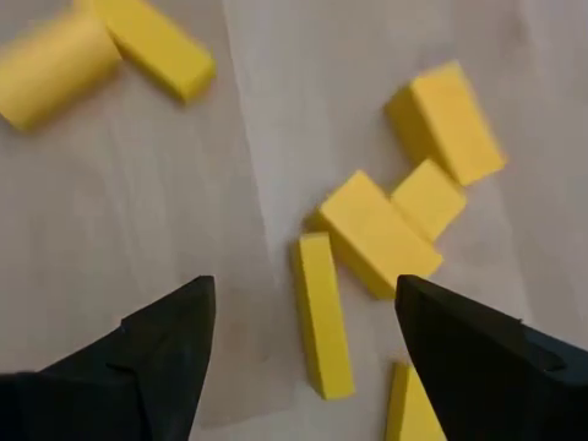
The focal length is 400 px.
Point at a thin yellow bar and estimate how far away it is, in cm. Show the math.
Position in the image: (321, 311)
Opposite edges: (308, 234), (333, 399)
Size in pixels = sqrt((333 - 308)^2 + (399 - 234)^2) = 167 px
Actual size ≈ 7.6 cm
Depth = focal length * actual size / size in pixels = 400 * 7.6 / 167 = 18.2 cm
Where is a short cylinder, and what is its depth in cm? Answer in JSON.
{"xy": [43, 66], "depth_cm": 17.9}
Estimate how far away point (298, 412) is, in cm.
19.9
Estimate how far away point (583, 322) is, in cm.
22.9
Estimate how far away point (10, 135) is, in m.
0.197
